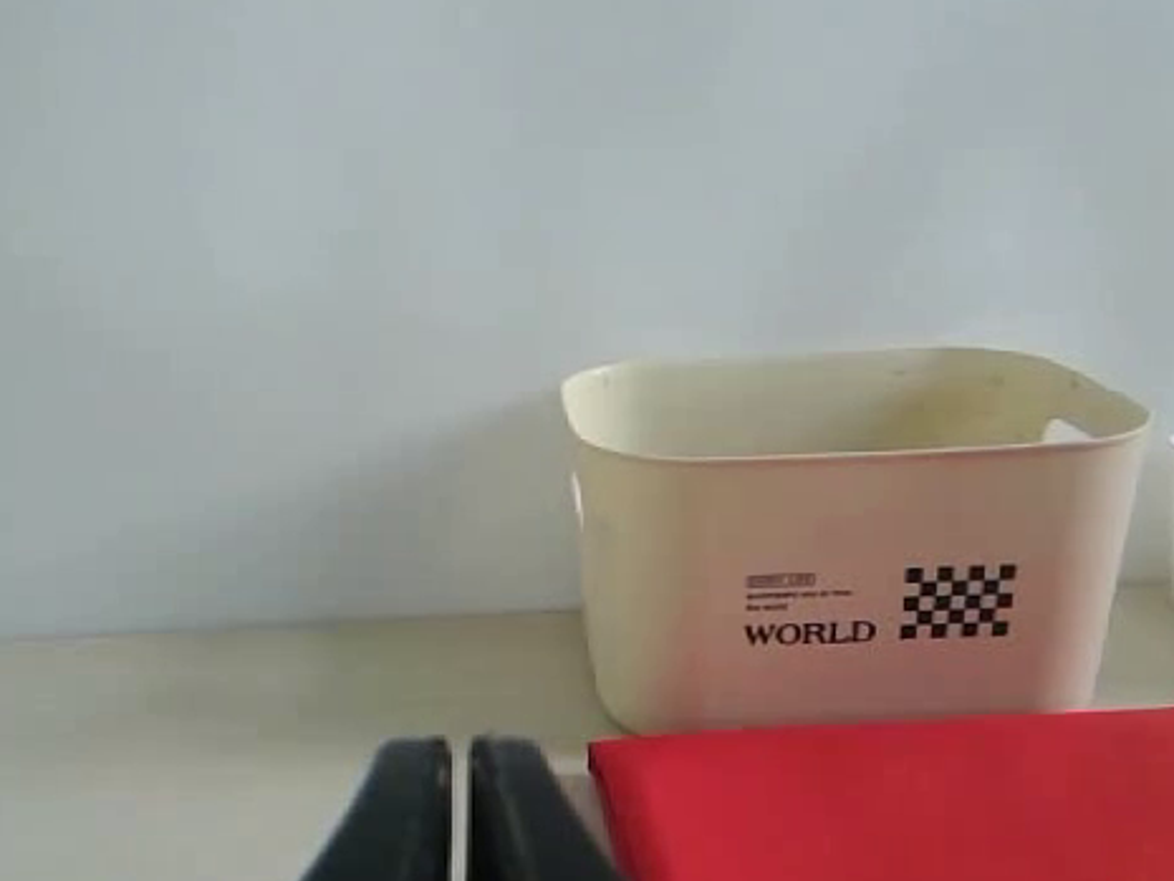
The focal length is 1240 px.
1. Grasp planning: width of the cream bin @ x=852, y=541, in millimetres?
My estimate is 238 millimetres.
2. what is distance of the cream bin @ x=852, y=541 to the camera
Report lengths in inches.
About 20.9 inches from the camera.
